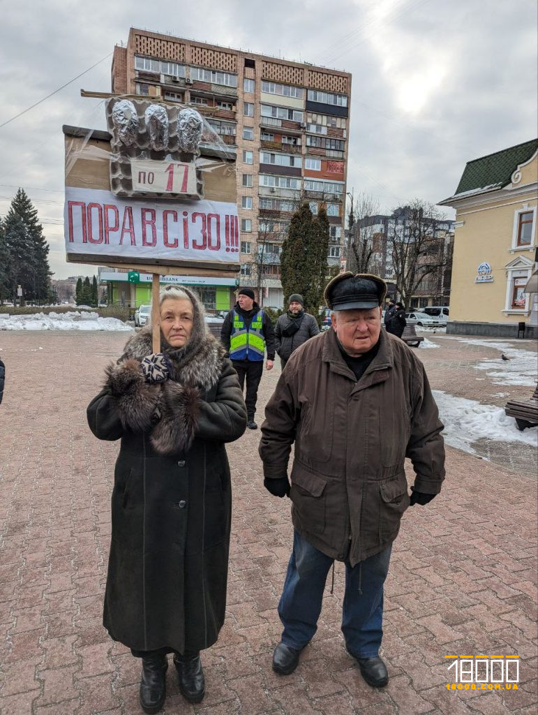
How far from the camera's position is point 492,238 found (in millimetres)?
28281

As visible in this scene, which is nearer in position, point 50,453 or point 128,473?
point 128,473

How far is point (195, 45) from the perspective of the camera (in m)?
43.7

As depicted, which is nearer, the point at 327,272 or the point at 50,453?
the point at 50,453

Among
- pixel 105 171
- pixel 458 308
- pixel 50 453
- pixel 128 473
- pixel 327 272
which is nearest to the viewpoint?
pixel 128 473

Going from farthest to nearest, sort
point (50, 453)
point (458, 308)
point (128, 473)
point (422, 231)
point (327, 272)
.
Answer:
point (422, 231), point (458, 308), point (327, 272), point (50, 453), point (128, 473)

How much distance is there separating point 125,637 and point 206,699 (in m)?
0.55

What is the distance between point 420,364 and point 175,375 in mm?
1199

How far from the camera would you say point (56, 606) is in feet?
8.99

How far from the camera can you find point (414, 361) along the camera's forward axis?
2.20 m

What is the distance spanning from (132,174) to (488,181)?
31.7m

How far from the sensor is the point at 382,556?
7.14 feet

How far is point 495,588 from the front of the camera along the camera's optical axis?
2990mm

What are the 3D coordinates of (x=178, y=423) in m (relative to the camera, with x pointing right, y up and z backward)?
(-0.38, -0.28, -1.86)

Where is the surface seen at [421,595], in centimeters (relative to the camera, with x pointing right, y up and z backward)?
(100, -157, -291)

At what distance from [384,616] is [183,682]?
1269 millimetres

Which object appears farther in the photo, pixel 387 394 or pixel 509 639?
pixel 509 639

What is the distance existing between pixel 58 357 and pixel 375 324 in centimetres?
1326

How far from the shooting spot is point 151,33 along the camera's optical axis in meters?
42.0

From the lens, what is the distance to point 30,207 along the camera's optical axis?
2283 inches

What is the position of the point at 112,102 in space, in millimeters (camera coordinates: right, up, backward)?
(-809, 1316, -2291)

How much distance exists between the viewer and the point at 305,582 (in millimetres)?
2232

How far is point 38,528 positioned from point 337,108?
5626cm
